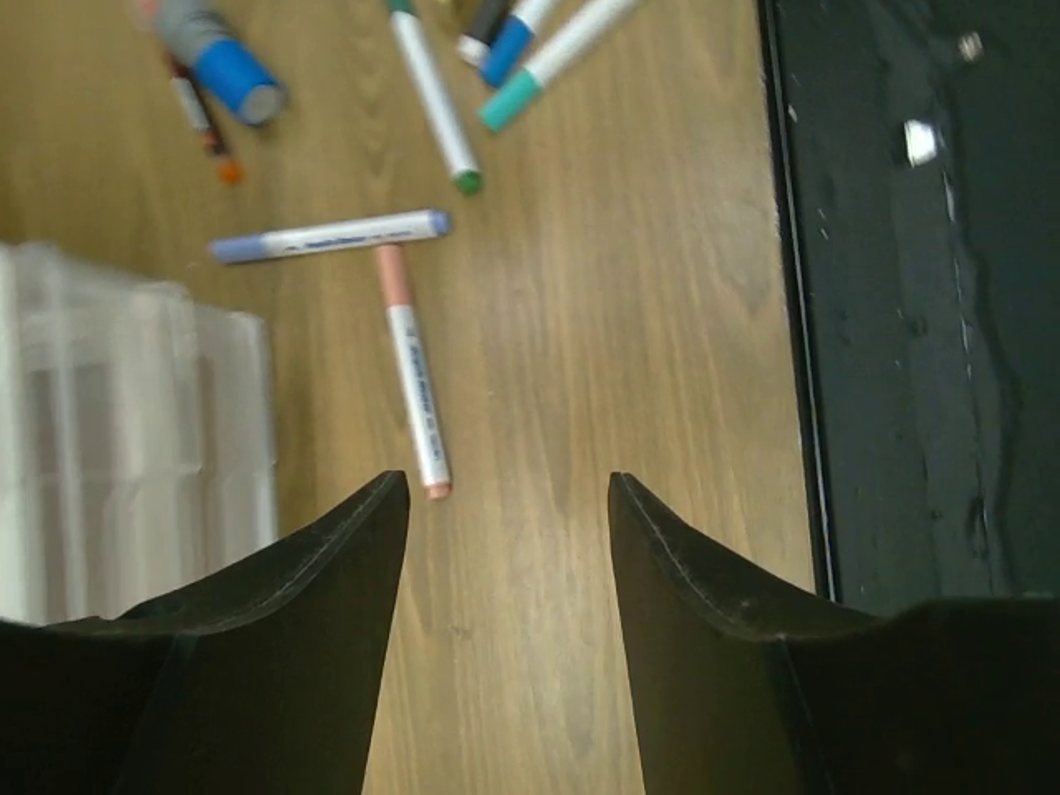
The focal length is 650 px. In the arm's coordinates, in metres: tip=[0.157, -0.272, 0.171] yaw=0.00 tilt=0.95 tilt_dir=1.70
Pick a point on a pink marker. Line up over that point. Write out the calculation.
Pink marker: pixel (409, 356)
Where the gripper would land: (582, 467)
Error right in the image: about -0.080 m
Error up in the image: about 0.052 m
Image right, in the arm's axes = (cos(yaw), sin(yaw)) = (cos(0.00), sin(0.00)) = (1.000, 0.000)
Image up, in the arm's axes = (-sin(yaw), cos(yaw)) = (0.000, 1.000)
Move = error right * image right + error up * image up = -0.080 * (1.000, 0.000) + 0.052 * (0.000, 1.000) = (-0.080, 0.052) m
Target = tip + move = (0.157, -0.272) + (-0.080, 0.052) = (0.077, -0.220) m
Length of the move = sqrt((-0.080)^2 + 0.052^2) = 0.095 m
Lined up already (within 0.02 m)? 0.095 >= 0.02, so no
